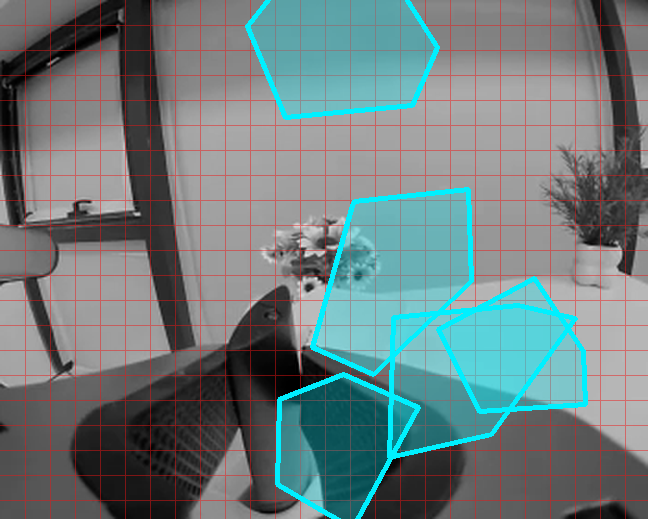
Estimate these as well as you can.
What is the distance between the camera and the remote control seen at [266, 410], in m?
0.10m
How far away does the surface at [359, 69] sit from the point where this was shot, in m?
0.72m
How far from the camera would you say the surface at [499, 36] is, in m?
0.67m
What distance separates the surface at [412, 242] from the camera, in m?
0.88m
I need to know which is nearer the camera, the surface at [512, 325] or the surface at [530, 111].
The surface at [512, 325]
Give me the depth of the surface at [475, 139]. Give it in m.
0.78m
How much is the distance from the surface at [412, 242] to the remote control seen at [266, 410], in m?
0.84m
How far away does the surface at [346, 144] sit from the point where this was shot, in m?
0.80m
